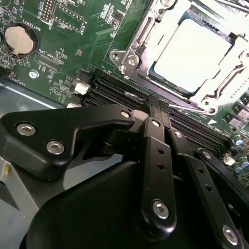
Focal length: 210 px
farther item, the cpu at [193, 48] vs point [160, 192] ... cpu at [193, 48]
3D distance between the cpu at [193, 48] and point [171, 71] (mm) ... 22
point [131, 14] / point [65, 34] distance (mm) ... 50
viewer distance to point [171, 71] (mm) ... 151
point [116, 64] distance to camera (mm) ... 159
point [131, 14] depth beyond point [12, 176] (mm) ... 66
